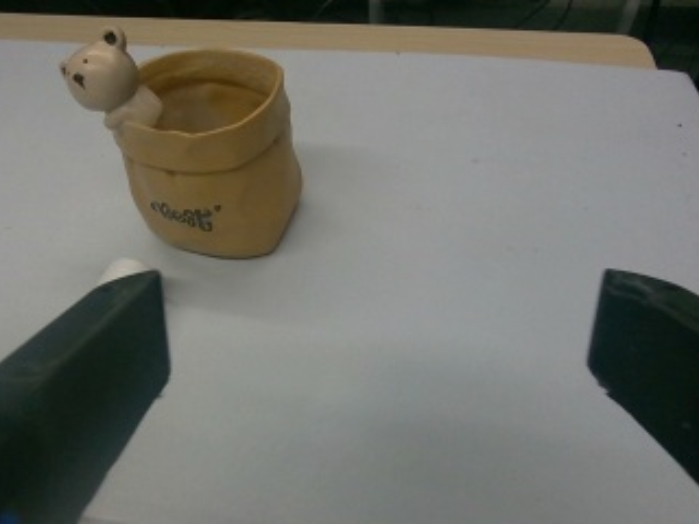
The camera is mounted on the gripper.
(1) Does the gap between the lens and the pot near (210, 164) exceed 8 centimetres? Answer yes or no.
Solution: yes
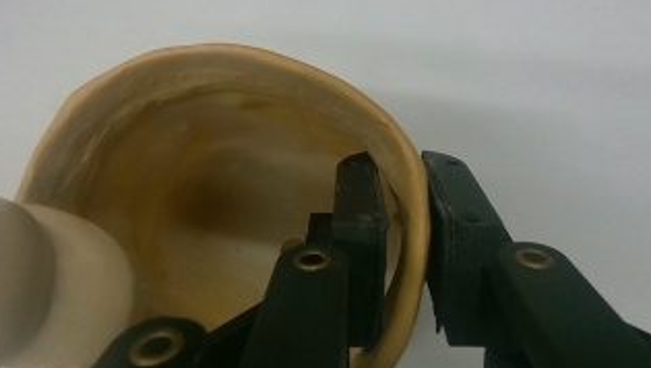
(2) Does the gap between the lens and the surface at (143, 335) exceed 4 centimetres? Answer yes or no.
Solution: yes
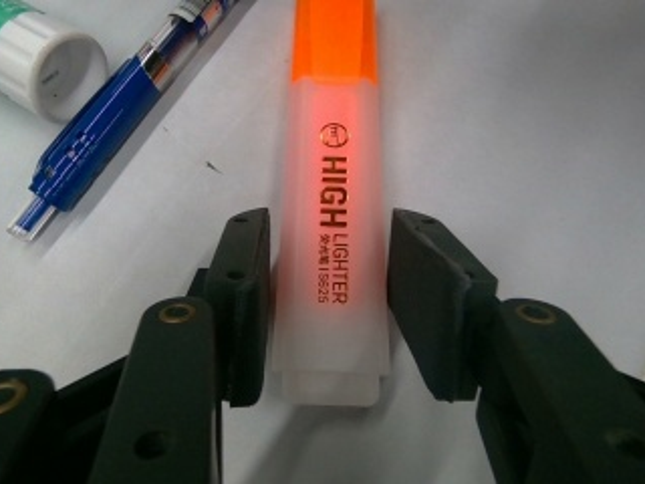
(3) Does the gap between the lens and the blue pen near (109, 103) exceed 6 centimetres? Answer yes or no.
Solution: yes
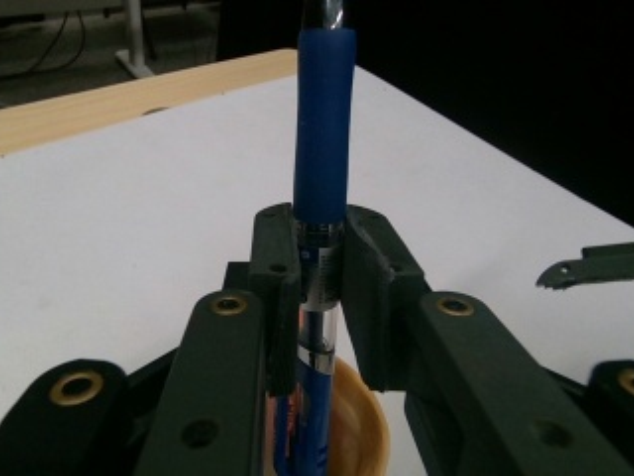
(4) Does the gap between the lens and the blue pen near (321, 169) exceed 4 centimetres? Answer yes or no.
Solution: yes
